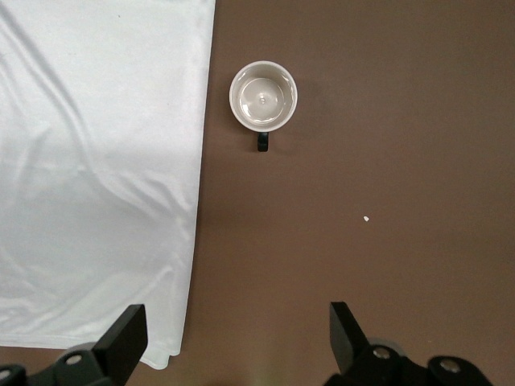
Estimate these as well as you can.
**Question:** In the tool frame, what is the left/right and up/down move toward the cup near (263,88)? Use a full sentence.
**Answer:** Move the gripper 0.021 meters to the right and 0.191 meters up.

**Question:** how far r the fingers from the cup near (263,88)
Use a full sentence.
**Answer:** The straight-line distance between the gripper tips and the cup near (263,88) is 0.416 meters.

